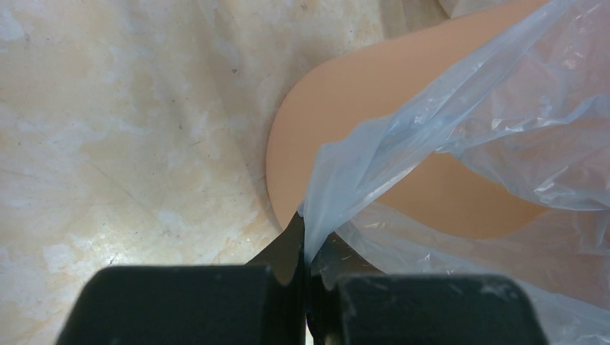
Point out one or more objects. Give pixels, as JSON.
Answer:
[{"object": "film", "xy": [374, 154]}]

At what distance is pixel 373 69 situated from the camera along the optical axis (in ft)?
0.628

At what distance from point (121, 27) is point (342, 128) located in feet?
0.509

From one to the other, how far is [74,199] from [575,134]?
0.259m

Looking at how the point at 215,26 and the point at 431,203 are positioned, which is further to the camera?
the point at 215,26

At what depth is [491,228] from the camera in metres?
0.146

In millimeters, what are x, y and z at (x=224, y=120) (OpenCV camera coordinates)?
(-68, -42, 247)

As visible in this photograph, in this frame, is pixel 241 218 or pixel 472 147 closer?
pixel 472 147

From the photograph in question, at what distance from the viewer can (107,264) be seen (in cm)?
20.1

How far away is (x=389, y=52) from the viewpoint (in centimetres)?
18.9

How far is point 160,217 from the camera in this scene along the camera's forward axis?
8.71 inches

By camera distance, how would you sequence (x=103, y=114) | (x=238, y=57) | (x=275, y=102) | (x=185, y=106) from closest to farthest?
(x=103, y=114)
(x=185, y=106)
(x=238, y=57)
(x=275, y=102)

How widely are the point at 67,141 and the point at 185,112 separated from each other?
74 mm

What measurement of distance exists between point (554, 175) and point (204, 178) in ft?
0.706

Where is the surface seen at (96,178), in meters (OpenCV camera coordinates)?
(-0.134, 0.004, 0.194)

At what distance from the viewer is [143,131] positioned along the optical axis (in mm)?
209

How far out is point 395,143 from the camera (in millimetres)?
134

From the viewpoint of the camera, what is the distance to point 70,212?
0.610 ft
